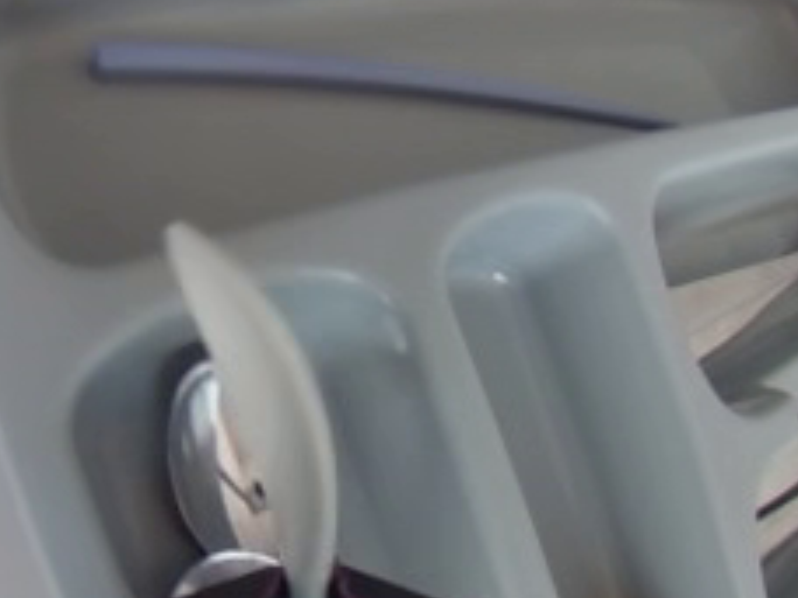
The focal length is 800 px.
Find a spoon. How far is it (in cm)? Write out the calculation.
Position in the image: (215, 480)
Edges: (175, 385), (239, 548)
Size in pixels = √((239 - 175)² + (548 - 385)²) = 175 px
Physical size ≈ 3.1 cm
Depth = focal length × physical size / size in pixels = 800 × 3.1 / 175 = 14.2 cm
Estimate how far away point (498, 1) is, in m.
0.211
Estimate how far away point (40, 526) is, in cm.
10.9
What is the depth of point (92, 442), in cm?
12.2
